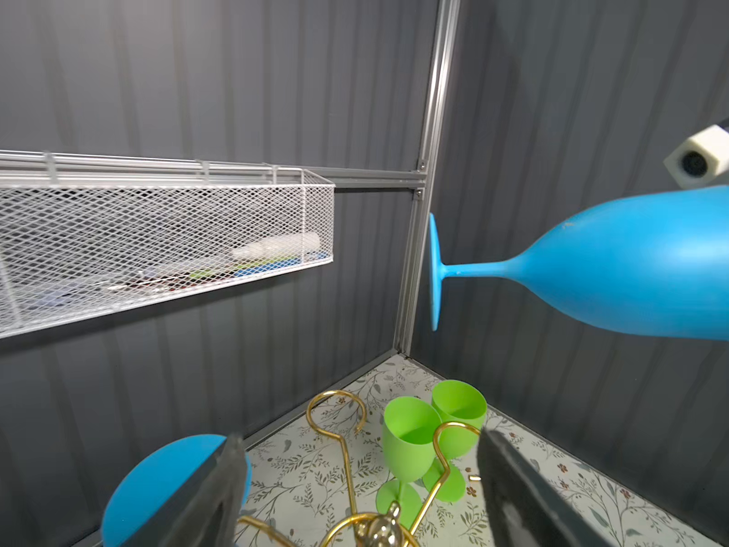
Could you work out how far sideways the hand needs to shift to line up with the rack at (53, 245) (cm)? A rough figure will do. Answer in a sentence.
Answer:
To line the gripper up with the rack at (53, 245), it needs to move 27 centimetres left.
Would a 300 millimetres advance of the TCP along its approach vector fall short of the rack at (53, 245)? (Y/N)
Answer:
N
